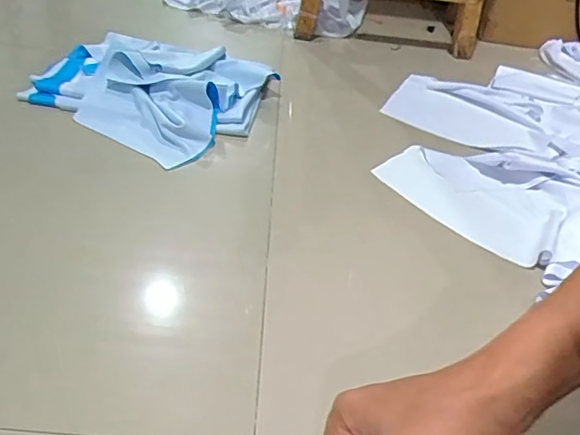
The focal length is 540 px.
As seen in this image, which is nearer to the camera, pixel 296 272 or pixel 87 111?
pixel 296 272

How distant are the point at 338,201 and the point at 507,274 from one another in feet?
0.615

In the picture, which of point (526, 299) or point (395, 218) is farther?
point (395, 218)

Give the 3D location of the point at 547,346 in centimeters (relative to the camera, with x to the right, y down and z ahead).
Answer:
(14.2, 7.1, 30.0)

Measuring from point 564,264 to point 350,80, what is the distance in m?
0.486

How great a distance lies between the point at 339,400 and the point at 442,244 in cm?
28.0

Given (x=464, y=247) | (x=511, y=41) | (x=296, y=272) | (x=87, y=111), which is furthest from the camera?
(x=511, y=41)

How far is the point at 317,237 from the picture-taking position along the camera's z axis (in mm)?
542

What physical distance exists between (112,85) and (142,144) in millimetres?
111

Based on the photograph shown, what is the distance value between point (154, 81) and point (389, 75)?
43.0 centimetres

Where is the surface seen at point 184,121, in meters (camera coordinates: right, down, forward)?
(-0.125, -0.114, 0.644)

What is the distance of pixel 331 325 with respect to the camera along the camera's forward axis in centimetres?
46.3

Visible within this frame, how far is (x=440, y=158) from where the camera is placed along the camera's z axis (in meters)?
0.694

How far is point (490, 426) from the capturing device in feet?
0.934

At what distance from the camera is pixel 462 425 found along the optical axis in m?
0.282

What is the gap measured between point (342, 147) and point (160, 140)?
0.744 ft

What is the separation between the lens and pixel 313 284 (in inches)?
19.49

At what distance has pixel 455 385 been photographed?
300 millimetres

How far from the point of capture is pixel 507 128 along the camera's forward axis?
78.6cm

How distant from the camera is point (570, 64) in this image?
3.396 feet

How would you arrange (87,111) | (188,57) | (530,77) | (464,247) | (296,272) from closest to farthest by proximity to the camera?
1. (296,272)
2. (464,247)
3. (87,111)
4. (188,57)
5. (530,77)

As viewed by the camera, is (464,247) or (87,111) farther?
(87,111)

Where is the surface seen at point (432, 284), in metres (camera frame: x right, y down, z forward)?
(0.137, 0.064, 0.523)
